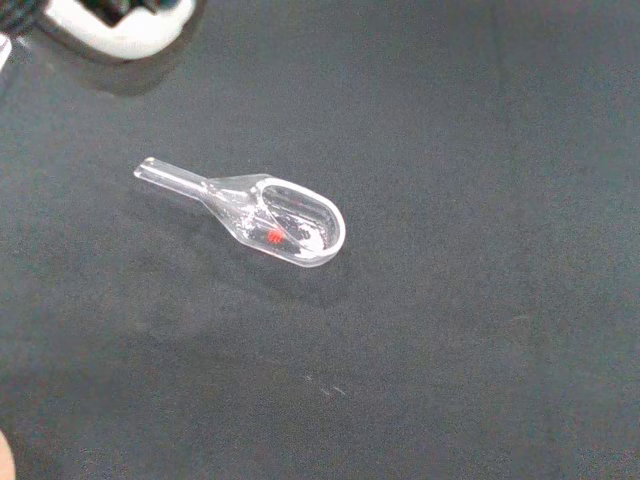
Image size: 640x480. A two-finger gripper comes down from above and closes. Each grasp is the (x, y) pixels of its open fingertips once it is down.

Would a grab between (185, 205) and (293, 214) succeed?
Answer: No

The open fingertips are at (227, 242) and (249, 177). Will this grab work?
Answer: Yes

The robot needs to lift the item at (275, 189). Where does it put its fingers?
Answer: [[225, 253], [253, 171]]

